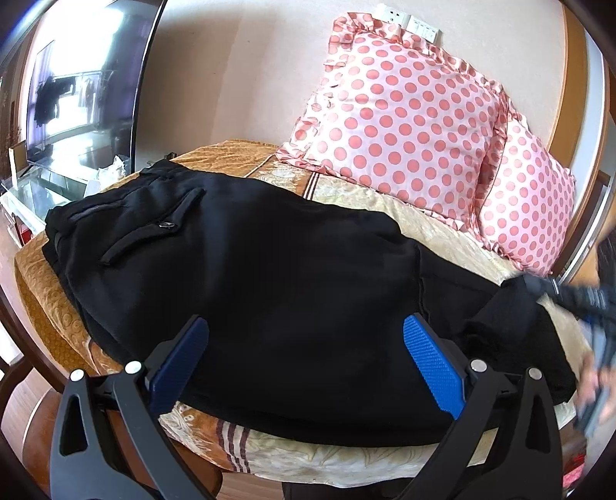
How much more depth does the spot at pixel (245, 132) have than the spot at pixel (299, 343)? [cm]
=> Around 46 centimetres.
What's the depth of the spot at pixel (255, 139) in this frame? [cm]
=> Around 60 centimetres.
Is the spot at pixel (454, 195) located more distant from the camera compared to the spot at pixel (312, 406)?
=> Yes.
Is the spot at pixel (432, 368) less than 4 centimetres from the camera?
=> No.
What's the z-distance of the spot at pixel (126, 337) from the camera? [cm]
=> Around 8 centimetres.
